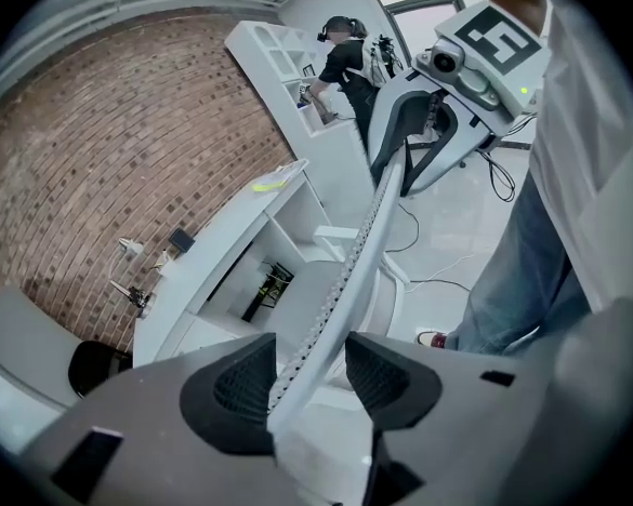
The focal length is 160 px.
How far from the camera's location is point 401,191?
12.9 centimetres

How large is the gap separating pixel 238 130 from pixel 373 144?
1367 mm

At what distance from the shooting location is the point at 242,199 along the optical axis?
0.85 m

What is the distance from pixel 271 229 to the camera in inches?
30.86

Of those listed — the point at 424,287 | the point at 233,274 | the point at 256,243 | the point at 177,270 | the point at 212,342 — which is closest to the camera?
the point at 212,342

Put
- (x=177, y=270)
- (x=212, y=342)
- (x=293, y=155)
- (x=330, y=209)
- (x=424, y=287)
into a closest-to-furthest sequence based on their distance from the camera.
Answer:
(x=212, y=342) → (x=177, y=270) → (x=424, y=287) → (x=293, y=155) → (x=330, y=209)

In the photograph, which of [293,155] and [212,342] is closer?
[212,342]

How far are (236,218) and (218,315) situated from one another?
529 mm

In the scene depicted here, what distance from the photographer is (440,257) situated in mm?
883

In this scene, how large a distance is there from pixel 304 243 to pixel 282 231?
0.64m

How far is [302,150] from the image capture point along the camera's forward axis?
4.388ft

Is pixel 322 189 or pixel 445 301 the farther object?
pixel 322 189

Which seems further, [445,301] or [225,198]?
[225,198]

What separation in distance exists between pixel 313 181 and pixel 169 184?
1258 mm

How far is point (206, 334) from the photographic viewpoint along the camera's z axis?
20.51 inches

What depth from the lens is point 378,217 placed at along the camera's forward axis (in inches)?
4.06

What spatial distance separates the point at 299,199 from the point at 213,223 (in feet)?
1.75

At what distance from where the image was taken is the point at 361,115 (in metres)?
0.96

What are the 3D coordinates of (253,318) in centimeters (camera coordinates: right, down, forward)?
(-50.4, 53.4, 121.8)

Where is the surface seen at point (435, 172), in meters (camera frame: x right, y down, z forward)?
(0.097, -0.065, 0.108)

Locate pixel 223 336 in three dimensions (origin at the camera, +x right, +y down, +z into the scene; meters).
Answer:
(-0.386, 0.355, 0.581)

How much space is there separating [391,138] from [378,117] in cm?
2.6

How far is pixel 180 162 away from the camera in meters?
0.74
